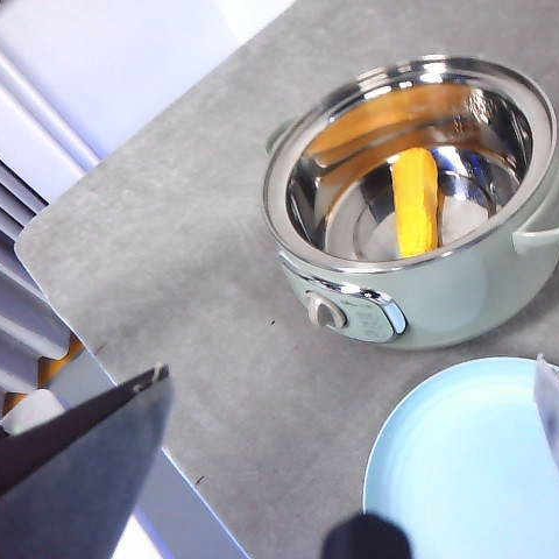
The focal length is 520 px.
<question>I want to touch the light-blue plate seen at (461,471). How should I move, in my own frame?
a. 76 mm to the right, 201 mm down and 195 mm forward
b. 76 mm to the left, 201 mm down and 195 mm forward
c. 76 mm to the right, 201 mm up and 195 mm forward
d. 76 mm to the left, 201 mm up and 195 mm forward</question>
<answer>a.</answer>
<question>How far must I translate sideways so my jaws align with the corn seen at (415,168)?
a. 51 mm to the right
b. 51 mm to the left</question>
<answer>a.</answer>
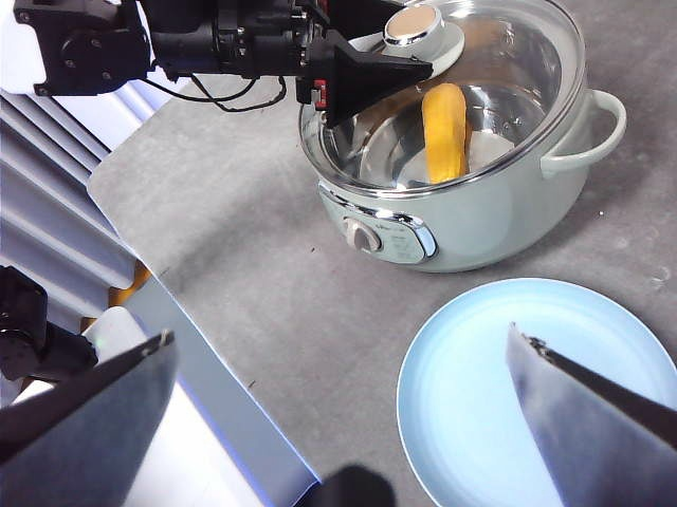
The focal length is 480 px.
<question>I want to touch the light-blue plate seen at (471,449). How should I move, in my own frame?
a. 96 mm to the right, 202 mm down and 172 mm forward
b. 96 mm to the left, 202 mm up and 172 mm forward
c. 96 mm to the left, 202 mm down and 172 mm forward
d. 96 mm to the right, 202 mm up and 172 mm forward</question>
<answer>a.</answer>
<question>How far must I translate sideways so my jaws align with the corn seen at (445,100)?
a. 95 mm to the right
b. 95 mm to the left</question>
<answer>a.</answer>
